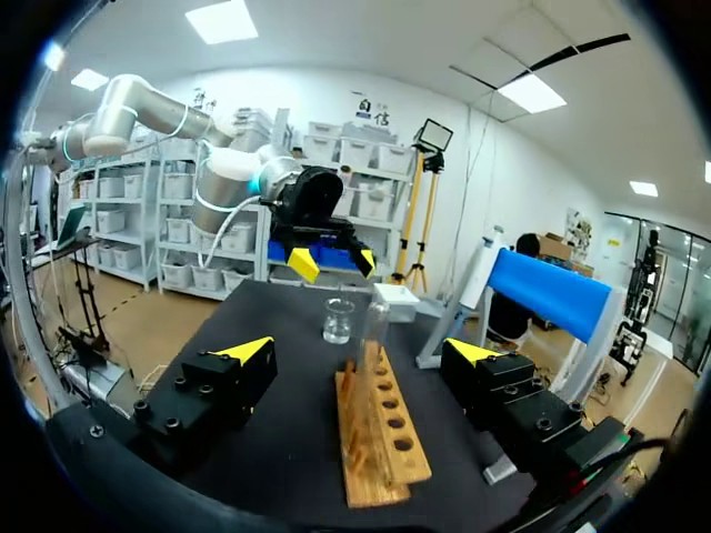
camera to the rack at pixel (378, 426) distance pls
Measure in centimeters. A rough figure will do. About 20 cm
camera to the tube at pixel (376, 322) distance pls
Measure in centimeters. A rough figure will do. About 19 cm
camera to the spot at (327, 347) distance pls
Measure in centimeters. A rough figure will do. About 47 cm
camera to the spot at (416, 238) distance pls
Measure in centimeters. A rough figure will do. About 250 cm
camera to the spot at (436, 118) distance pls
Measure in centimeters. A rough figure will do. About 225 cm
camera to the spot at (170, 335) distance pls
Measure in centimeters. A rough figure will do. About 127 cm
